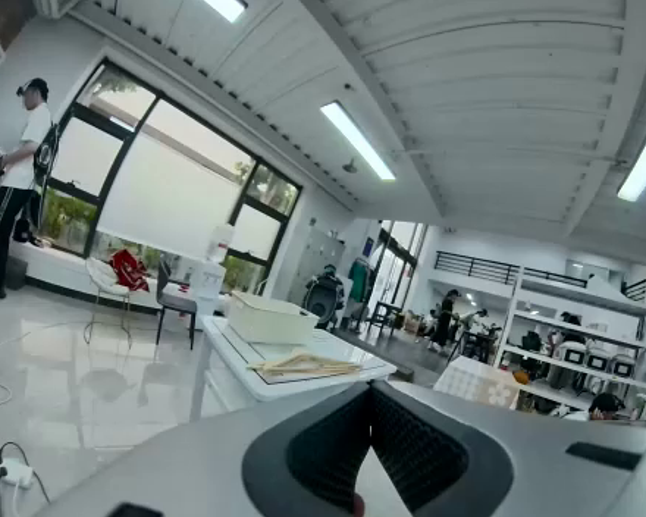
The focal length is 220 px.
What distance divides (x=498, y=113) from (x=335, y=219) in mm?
3377

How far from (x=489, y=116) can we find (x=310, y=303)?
268.0 cm

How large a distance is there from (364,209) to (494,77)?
3505mm

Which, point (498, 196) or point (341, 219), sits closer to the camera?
point (498, 196)

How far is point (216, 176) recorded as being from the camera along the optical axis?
314.7 centimetres

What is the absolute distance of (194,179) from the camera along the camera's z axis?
295.1 cm

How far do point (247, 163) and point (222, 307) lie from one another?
7.181 ft

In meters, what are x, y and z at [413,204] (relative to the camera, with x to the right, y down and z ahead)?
(1.607, -0.999, 3.759)

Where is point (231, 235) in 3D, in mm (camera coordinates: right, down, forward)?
(-1174, -293, 2834)

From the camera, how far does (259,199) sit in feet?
12.02

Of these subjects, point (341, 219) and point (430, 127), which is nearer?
point (430, 127)

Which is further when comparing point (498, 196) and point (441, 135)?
point (498, 196)

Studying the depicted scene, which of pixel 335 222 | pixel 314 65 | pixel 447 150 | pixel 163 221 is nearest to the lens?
pixel 314 65

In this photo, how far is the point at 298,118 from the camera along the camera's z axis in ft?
8.92

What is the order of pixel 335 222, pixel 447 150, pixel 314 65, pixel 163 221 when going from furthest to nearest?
pixel 335 222, pixel 163 221, pixel 447 150, pixel 314 65

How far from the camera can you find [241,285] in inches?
145.73

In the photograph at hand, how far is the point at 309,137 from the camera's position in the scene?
3.06 metres

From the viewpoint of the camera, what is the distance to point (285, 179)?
12.792 feet

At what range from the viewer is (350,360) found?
3.257 ft

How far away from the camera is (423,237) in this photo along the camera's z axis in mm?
5417

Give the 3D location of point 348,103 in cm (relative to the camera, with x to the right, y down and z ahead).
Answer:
(21.4, -167.3, 213.7)

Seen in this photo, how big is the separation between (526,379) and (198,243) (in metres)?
4.51

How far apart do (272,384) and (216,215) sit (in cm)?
319.6
